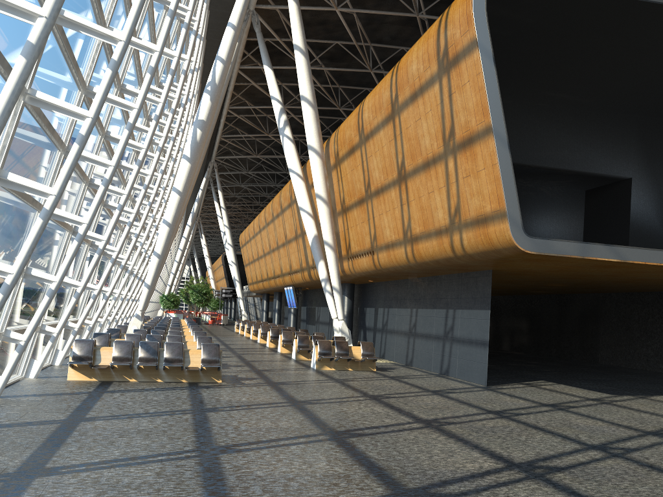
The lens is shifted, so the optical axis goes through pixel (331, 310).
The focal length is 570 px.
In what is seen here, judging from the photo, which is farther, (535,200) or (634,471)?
(535,200)

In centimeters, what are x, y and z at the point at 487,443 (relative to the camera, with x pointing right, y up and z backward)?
(218, -186, -798)

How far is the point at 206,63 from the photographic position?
2907cm

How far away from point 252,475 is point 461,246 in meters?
8.36

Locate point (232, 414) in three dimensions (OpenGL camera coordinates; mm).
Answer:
(-1604, -1680, -9212)

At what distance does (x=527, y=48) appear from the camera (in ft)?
45.1

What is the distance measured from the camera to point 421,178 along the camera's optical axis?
13.9 m

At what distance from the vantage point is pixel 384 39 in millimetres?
33313

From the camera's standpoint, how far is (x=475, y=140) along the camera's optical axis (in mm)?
11285

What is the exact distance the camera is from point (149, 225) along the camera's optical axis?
2050 cm

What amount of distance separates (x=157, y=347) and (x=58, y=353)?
3.82 m

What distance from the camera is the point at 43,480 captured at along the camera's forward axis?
214 inches

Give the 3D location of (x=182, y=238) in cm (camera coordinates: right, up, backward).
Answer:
(-1323, 641, -5082)

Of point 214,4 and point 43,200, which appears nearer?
point 43,200

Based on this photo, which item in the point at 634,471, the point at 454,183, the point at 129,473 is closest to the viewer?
the point at 129,473

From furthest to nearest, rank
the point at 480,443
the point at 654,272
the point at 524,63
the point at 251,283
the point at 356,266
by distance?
the point at 251,283 > the point at 356,266 > the point at 524,63 > the point at 654,272 > the point at 480,443

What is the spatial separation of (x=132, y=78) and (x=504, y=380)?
42.0 ft

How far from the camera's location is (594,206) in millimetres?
20254

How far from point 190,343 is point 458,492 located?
37.9 ft

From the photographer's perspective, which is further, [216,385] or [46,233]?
[216,385]

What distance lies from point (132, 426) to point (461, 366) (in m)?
10.4

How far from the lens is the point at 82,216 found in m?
13.3

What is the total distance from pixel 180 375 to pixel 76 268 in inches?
173
